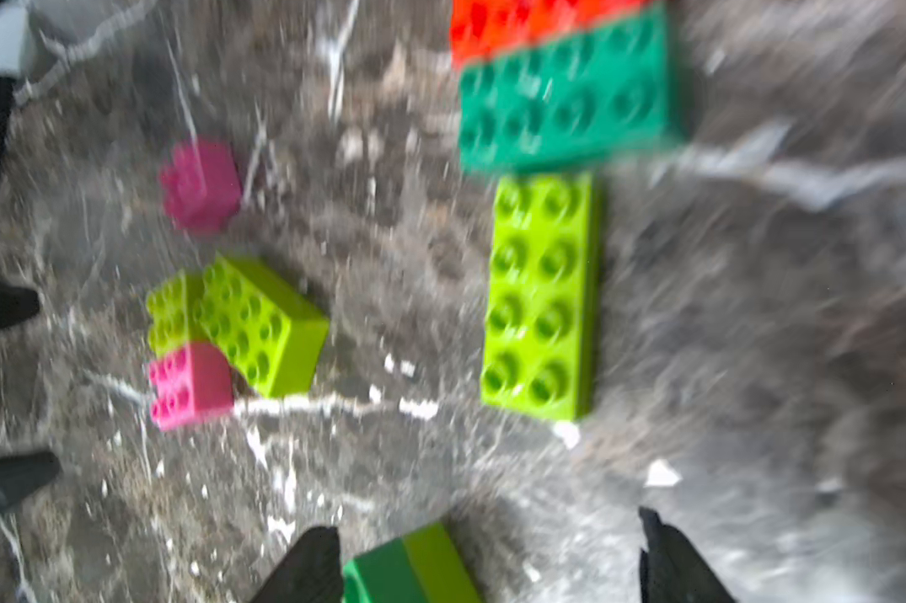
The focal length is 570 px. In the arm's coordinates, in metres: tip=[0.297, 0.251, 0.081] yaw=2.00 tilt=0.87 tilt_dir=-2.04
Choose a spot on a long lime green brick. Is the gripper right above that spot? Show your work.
Long lime green brick: at (544, 236)
Spot straight below the gripper: (645, 470)
Gap right in the picture ≈ -0.022 m
Gap up in the picture ≈ 0.060 m
Picture right, in the arm's axes = (cos(yaw), sin(yaw)) = (cos(2.00), sin(2.00)) = (-0.416, 0.909)
Picture up, in the arm's axes = (-sin(yaw), cos(yaw)) = (-0.909, -0.416)
Move = gap right × picture right + gap up × picture up = -0.022 × (-0.416, 0.909) + 0.060 × (-0.909, -0.416) = (-0.045, -0.045) m
Target = tip + move = (0.297, 0.251) + (-0.045, -0.045) = (0.252, 0.206) m
Distance to move = √((-0.045)² + (-0.045)²) = 0.064 m
Lined up (within 0.02 m)? 0.064 ≥ 0.02, so no
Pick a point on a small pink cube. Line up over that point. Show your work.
Small pink cube: at (201, 176)
Spot straight below the gripper: (645, 470)
Gap right in the picture ≈ -0.203 m
Gap up in the picture ≈ 0.102 m
Picture right, in the arm's axes = (cos(yaw), sin(yaw)) = (cos(2.00), sin(2.00)) = (-0.416, 0.909)
Picture up, in the arm's axes = (-sin(yaw), cos(yaw)) = (-0.909, -0.416)
Move = gap right × picture right + gap up × picture up = -0.203 × (-0.416, 0.909) + 0.102 × (-0.909, -0.416) = (-0.008, -0.227) m
Target = tip + move = (0.297, 0.251) + (-0.008, -0.227) = (0.289, 0.024) m
Distance to move = √((-0.008)² + (-0.227)²) = 0.227 m
Already lined up (within 0.02 m)? 0.227 ≥ 0.02, so no
